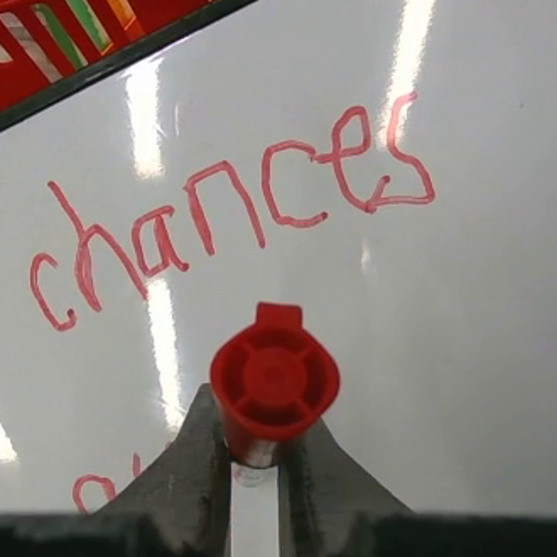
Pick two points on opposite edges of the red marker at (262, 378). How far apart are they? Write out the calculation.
Real span ≈ 1.4 cm
Endpoints: (226, 344), (311, 424)
Apparent span = √((311 − 226)² + (424 − 344)²) = 117 px
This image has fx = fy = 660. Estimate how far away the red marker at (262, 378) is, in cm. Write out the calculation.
Depth = focal length × real span / apparent span = 660 × 1.4 / 117 = 7.9 cm
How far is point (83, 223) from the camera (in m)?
0.213
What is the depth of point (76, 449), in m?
0.226
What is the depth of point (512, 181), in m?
0.200
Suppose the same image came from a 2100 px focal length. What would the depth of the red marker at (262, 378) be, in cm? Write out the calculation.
Depth = focal length × real span / apparent span = 2100 × 1.4 / 117 = 25.1 cm
